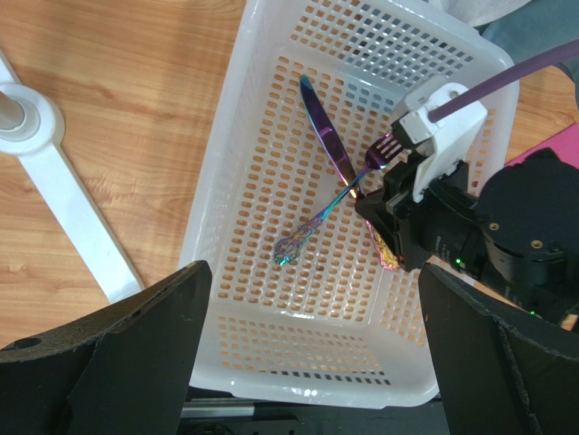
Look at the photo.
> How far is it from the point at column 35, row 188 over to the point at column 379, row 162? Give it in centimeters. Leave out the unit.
32.9
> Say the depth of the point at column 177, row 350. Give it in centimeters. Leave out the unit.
11.5
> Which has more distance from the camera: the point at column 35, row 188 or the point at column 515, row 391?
point at column 35, row 188
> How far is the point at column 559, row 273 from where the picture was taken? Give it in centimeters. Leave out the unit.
19.8
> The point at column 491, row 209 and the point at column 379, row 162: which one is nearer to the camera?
point at column 491, row 209
